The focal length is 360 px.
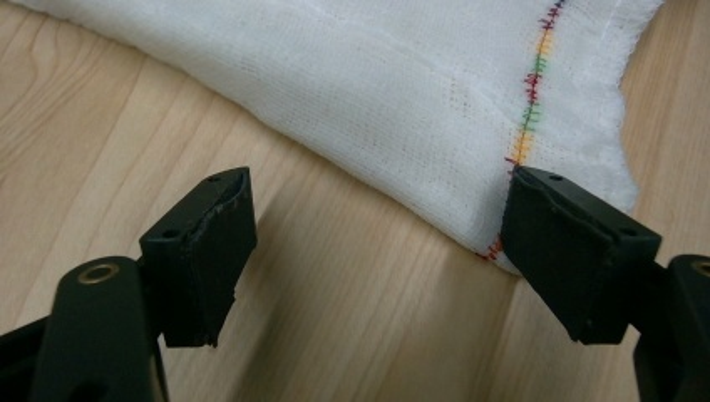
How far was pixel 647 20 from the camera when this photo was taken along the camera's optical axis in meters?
0.111

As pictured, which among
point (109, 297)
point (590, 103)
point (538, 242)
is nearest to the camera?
point (109, 297)

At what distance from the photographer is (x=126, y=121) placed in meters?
0.114

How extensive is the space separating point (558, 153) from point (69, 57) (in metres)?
0.156

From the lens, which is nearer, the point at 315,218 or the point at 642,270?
the point at 642,270

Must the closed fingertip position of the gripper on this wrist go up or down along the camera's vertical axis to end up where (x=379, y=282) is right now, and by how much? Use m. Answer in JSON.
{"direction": "down", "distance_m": 0.027}

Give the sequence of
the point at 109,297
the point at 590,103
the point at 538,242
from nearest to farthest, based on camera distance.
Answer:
the point at 109,297, the point at 538,242, the point at 590,103

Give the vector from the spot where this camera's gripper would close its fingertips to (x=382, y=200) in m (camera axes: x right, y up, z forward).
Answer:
(0.003, -0.004, 0.000)

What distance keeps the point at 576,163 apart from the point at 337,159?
6.6 cm

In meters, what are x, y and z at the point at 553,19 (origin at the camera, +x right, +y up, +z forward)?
(0.061, 0.056, 0.110)

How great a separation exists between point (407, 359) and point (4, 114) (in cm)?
14.2

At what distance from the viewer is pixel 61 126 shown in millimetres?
112

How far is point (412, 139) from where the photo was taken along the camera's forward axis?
10.2 centimetres

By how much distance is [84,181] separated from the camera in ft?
0.351

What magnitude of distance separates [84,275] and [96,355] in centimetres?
2.0

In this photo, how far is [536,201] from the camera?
0.079 metres

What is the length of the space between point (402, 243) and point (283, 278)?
0.035 m

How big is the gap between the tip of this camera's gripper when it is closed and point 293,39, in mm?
51

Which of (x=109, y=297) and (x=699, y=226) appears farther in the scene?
(x=699, y=226)

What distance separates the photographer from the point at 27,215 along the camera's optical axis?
0.103 m

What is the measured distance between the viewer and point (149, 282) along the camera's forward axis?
65 millimetres

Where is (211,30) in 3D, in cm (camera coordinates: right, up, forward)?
(-4.5, 5.3, 11.2)

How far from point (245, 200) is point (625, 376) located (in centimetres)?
10.7

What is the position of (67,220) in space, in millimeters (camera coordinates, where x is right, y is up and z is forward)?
(-82, -5, 103)

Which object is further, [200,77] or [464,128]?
[200,77]

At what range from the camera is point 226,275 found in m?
0.075

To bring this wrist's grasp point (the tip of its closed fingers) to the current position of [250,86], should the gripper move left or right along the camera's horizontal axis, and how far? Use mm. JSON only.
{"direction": "left", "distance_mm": 37}
